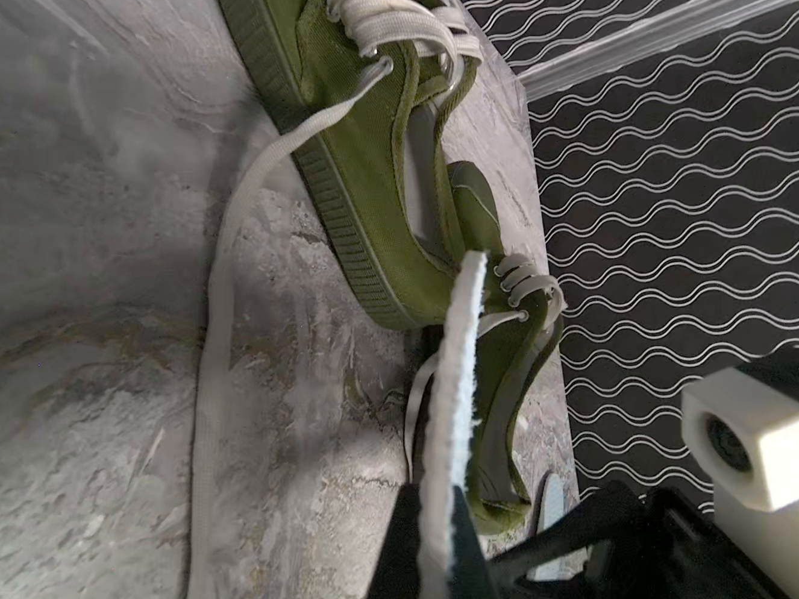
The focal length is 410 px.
finger-to-green shoe at <313, 30> gap (cm):
19
